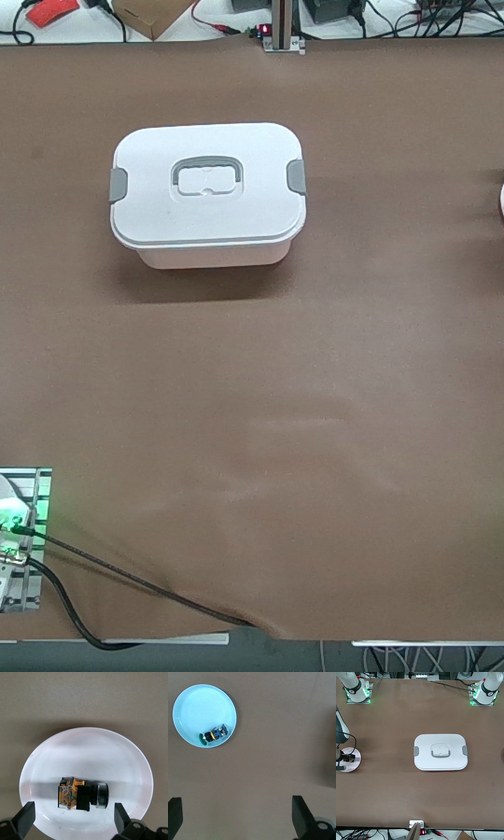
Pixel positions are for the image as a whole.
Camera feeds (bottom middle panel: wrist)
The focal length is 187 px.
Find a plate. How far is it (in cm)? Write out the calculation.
Location: (198, 711)
Edges: (173, 716), (236, 716)
Size in the image = 236 - 173 = 63 px
Actual size ≈ 18.5 cm
Distance from the camera = focal length · actual size / size in the image = 187 · 18.5 / 63 = 54.9 cm
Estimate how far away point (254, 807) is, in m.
0.617
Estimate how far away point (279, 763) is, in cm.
57.9
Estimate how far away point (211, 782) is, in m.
0.601
